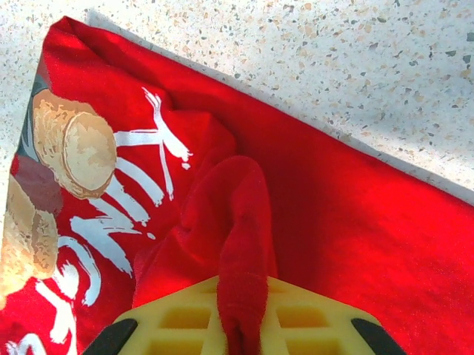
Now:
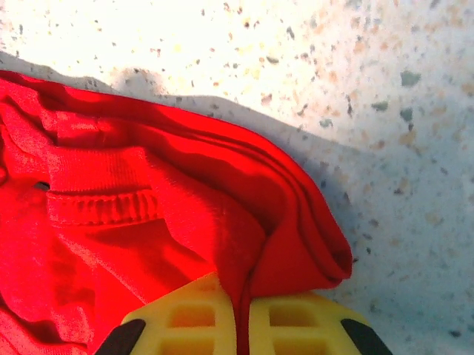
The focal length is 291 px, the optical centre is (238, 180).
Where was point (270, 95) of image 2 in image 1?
[376, 43]
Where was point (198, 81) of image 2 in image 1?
[322, 31]
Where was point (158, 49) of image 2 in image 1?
[292, 6]
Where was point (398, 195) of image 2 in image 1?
[454, 108]
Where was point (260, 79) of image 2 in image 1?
[370, 32]
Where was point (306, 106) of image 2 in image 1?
[401, 51]
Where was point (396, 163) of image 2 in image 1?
[456, 88]
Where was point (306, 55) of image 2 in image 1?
[406, 18]
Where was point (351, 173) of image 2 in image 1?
[426, 95]
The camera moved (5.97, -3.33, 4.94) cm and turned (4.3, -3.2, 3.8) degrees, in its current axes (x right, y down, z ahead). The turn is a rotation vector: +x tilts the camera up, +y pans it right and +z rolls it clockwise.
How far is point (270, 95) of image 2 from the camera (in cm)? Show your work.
Match in image 1: (376, 43)
Lens distortion: small
Without the rotation = (376, 43) rotated by (-4.3, 3.2, -3.8) degrees = (383, 56)
Disparity in x = 383 - 270 = 113 px
Pixels from centre = 383 - 238 = 145 px
Depth = (focal length · move right - pixels from centre · move ahead) / disparity = (291 · 5.97 - 145 · 4.94) / 113 = (1737.27 - 716.3) / 113 = 1020.97 / 113 = 9.0 cm
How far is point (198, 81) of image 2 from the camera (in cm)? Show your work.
Match in image 1: (322, 31)
Lens distortion: small
Without the rotation = (322, 31) rotated by (-4.3, 3.2, -3.8) degrees = (327, 50)
Disparity in x = 327 - 198 = 129 px
Pixels from centre = 327 - 238 = 89 px
Depth = (focal length · move right - pixels from centre · move ahead) / disparity = (291 · 5.97 - 89 · 4.94) / 129 = (1737.27 - 439.66) / 129 = 1297.61 / 129 = 10.1 cm
